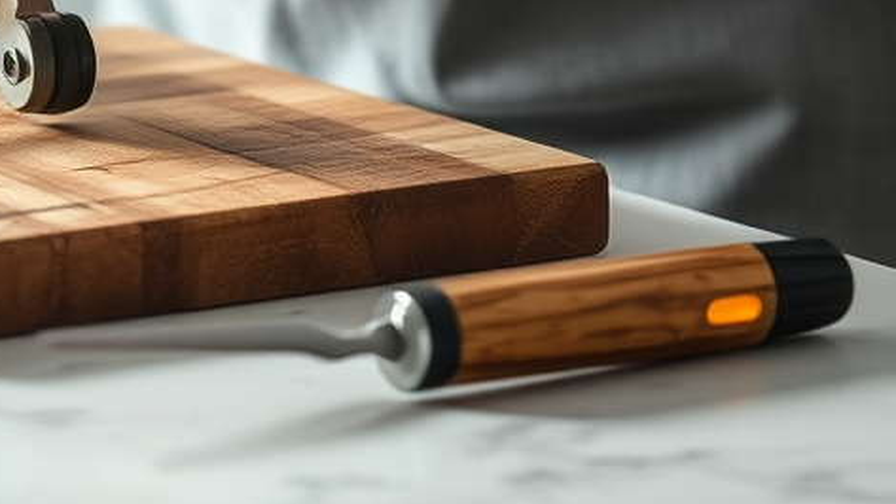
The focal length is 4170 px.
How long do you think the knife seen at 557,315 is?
179 mm
